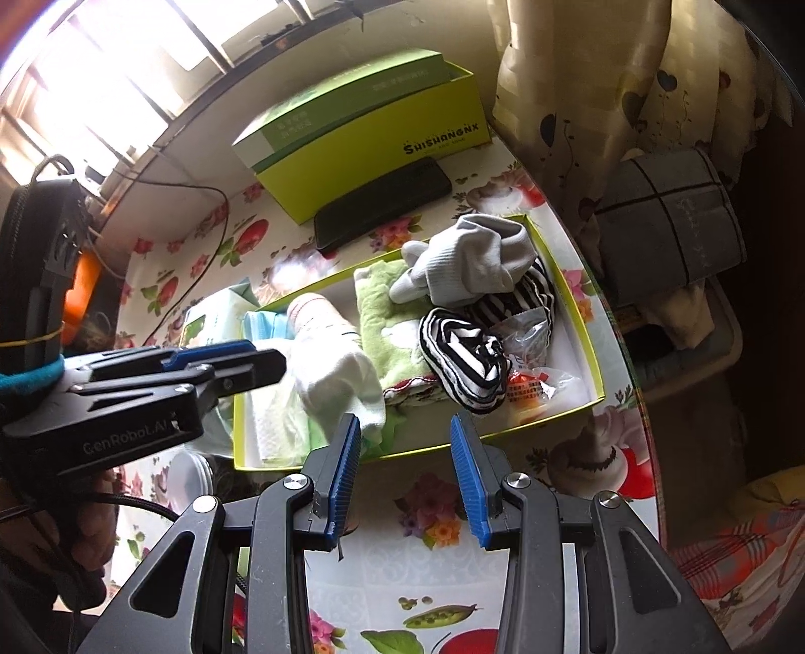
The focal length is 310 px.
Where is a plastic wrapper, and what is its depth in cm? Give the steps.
Location: (528, 352)
Edges: (516, 314), (537, 367)
Span in the image = sqrt((537 - 516)^2 + (367 - 314)^2) = 57 px
Real span ≈ 3.6 cm
Depth = focal length * real span / span in the image = 310 * 3.6 / 57 = 19.6 cm
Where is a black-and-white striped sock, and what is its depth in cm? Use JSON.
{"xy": [463, 361], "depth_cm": 16.5}
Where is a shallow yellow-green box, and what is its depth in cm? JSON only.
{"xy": [596, 372], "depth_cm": 15.7}
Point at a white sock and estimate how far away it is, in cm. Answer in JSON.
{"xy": [337, 383], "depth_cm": 17.2}
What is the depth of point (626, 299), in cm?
39.3
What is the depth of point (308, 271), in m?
0.326
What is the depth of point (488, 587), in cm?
15.5
